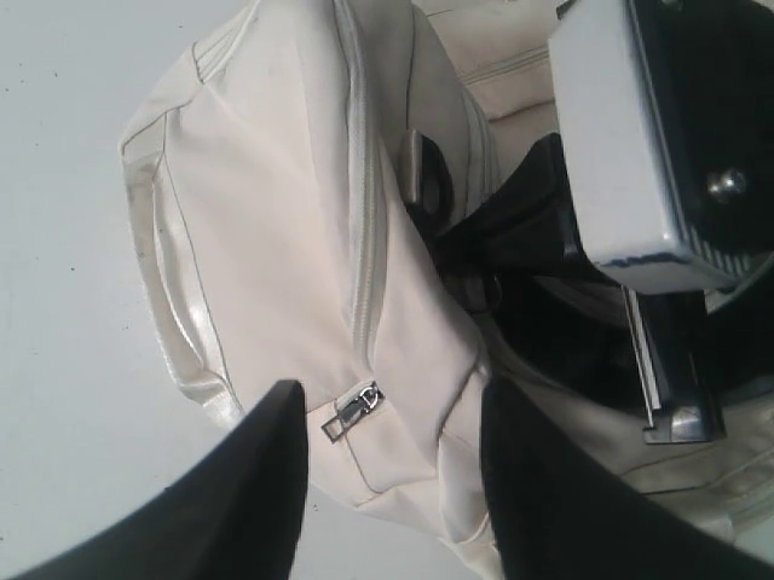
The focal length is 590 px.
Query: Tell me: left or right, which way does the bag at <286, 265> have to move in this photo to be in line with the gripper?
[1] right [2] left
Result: [1]
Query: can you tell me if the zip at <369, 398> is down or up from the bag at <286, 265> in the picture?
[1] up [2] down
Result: [2]
